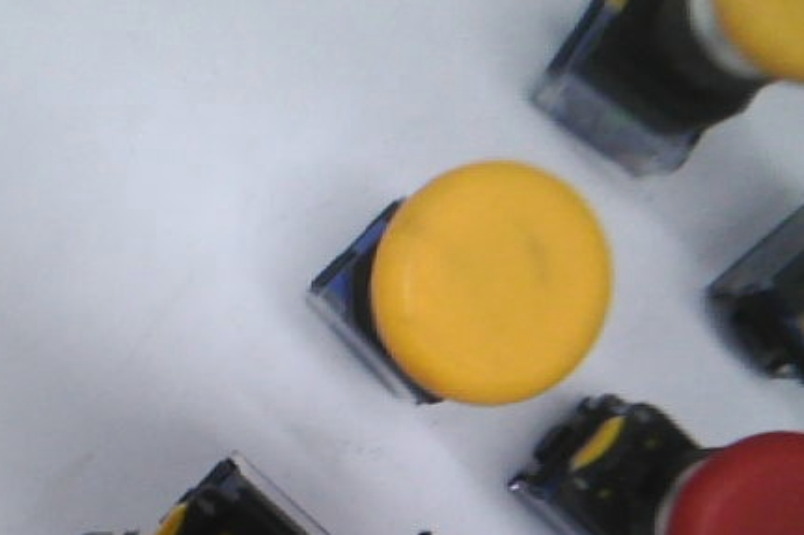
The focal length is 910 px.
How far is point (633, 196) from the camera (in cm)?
22.3
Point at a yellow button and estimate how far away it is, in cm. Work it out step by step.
Pixel: (493, 263)
Endpoints: (491, 163), (491, 403)
Apparent span = 403 - 163 = 240 px
True span ≈ 3.8 cm
Depth = focal length · true span / apparent span = 910 · 3.8 / 240 = 14.4 cm
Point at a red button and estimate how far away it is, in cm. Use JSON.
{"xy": [771, 521], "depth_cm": 14.9}
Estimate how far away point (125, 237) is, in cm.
21.2
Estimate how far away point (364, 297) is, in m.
0.19
